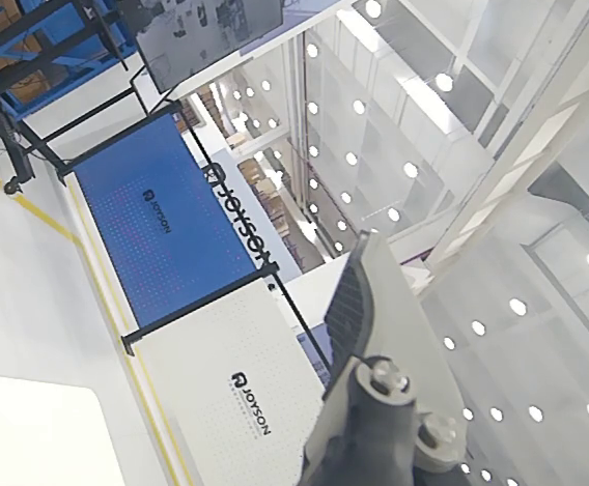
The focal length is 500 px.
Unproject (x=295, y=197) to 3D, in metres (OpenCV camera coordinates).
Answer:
(0.005, -0.572, 6.584)

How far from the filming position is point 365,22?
19.185ft

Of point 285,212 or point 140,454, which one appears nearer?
point 140,454

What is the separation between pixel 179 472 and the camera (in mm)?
3042

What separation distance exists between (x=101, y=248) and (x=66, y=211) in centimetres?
36.7

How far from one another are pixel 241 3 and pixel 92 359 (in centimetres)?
202.2

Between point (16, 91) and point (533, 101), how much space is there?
4.68m

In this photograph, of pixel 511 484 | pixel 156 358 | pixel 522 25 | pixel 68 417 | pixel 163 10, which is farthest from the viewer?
pixel 511 484

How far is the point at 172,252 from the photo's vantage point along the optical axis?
3.40 meters

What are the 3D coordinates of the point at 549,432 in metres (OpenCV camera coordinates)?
(2.990, 2.287, 7.252)

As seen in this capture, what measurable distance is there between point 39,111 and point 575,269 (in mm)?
5853

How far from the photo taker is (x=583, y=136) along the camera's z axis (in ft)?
19.36

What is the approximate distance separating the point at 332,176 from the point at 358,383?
677.1 cm

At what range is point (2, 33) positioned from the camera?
2079mm

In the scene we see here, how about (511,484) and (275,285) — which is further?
(511,484)

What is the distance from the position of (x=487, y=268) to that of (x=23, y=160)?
631.1cm

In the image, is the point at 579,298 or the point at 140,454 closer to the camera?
the point at 140,454

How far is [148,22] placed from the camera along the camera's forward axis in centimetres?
222.1

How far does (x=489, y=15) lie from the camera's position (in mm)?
5340

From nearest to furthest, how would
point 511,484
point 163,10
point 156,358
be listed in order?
point 163,10, point 156,358, point 511,484

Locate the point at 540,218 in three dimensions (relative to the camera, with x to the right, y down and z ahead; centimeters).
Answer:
(266.2, -29.4, 663.4)

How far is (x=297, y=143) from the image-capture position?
6470 mm

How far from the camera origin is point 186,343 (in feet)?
10.78
